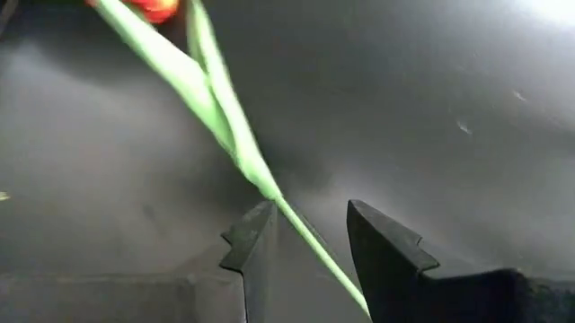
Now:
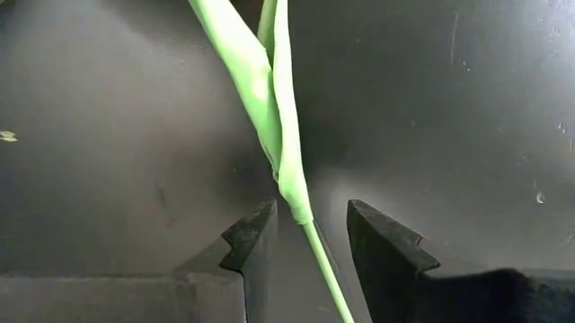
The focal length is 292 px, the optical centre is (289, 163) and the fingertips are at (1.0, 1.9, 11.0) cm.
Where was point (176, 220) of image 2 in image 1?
[167, 233]
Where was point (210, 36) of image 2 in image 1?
[151, 64]
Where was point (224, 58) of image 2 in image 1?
[168, 81]
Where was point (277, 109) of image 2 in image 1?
[219, 106]
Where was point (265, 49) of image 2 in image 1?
[199, 64]
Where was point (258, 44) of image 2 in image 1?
[192, 62]
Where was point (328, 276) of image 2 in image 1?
[329, 264]
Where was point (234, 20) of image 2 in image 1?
[167, 46]
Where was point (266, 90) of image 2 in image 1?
[208, 96]
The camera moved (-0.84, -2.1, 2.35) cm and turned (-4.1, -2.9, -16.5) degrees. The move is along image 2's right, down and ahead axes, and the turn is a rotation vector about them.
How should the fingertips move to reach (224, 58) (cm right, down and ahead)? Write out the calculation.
Same point in image 1: (168, 81)
Lens distortion: small
With the camera's turn undone = (168, 81) rotated by (4.1, 2.9, 16.5) degrees = (213, 30)
Disparity in y = 30 - 58 = -28 px
Pixels from centre = 30 - 163 = -133 px
Depth = (focal length * move down - pixels from centre * move ahead) / disparity = (292 * (-2.1) - (-133) * 2.35) / (-28) = (-613.2 - (-312.55)) / (-28) = -300.65 / (-28) = 10.7 cm
Right of the camera = (x - centre x) * depth / focal length = (224 - 289) * 10.7 / 292 = -2.4 cm
Down from the camera = (y - centre y) * depth / focal length = (58 - 163) * 10.7 / 292 = -3.8 cm
Offset = (right, down, depth) - fingertips = (-2.4, -3.8, 10.7) - (1.0, 1.9, 11.0) = (-3.4, -5.7, -0.3) cm
Is that point where the fingertips would close? no
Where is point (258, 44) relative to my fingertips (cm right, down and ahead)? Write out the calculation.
Same point in image 1: (192, 62)
Lens distortion: small
With the camera's turn undone = (192, 62) rotated by (4.1, 2.9, 16.5) degrees = (241, 18)
Disparity in y = 18 - 44 = -26 px
Pixels from centre = 18 - 163 = -145 px
Depth = (focal length * move down - pixels from centre * move ahead) / disparity = (292 * (-2.1) - (-145) * 2.35) / (-26) = (-613.2 - (-340.75)) / (-26) = -272.45 / (-26) = 10.5 cm
Right of the camera = (x - centre x) * depth / focal length = (258 - 289) * 10.5 / 292 = -1.1 cm
Down from the camera = (y - centre y) * depth / focal length = (44 - 163) * 10.5 / 292 = -4.3 cm
Offset = (right, down, depth) - fingertips = (-1.1, -4.3, 10.5) - (1.0, 1.9, 11.0) = (-2.1, -6.2, -0.5) cm
Is that point where the fingertips would close? no
